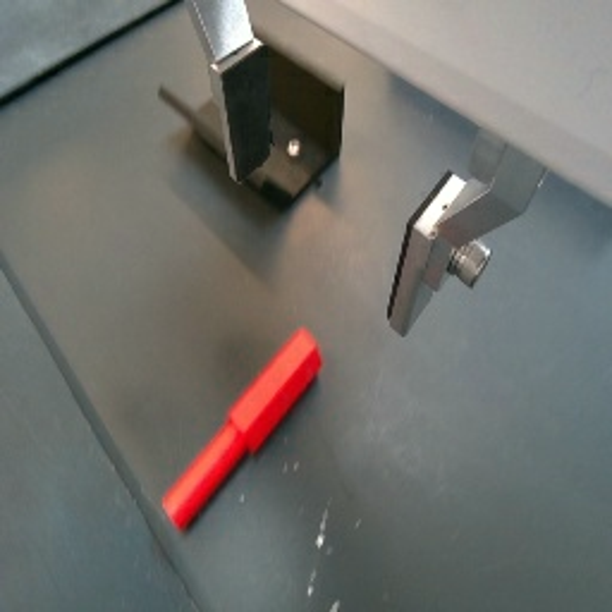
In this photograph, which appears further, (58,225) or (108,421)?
(58,225)

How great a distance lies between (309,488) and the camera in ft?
0.651

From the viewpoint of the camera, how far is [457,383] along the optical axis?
0.726 ft

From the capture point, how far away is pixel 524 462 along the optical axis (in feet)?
0.659

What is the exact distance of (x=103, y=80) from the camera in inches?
14.29

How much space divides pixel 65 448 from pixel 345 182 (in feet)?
0.746

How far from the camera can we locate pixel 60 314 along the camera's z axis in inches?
9.77

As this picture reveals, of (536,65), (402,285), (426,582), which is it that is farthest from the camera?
(426,582)

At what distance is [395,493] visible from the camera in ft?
0.643

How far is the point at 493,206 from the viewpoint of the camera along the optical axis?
88 mm

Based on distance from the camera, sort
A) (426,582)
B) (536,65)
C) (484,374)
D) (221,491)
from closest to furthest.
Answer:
1. (536,65)
2. (426,582)
3. (221,491)
4. (484,374)

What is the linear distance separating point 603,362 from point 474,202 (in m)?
0.199

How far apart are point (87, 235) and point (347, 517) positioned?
0.237 m

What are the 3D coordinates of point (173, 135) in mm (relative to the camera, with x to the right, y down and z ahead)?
(-110, -112, 324)

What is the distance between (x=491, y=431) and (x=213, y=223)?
21.1 cm

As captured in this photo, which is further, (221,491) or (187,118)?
(187,118)

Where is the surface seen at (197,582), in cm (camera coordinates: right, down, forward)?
(-5.0, 10.2, 18.1)

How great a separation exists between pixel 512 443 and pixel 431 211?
0.150m

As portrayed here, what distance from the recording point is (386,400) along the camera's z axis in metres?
0.218

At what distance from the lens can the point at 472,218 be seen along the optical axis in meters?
0.095

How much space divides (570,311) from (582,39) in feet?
0.780

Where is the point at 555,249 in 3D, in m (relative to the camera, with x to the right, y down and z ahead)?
(0.182, -0.030, 0.262)

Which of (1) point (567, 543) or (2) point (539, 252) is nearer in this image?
(1) point (567, 543)
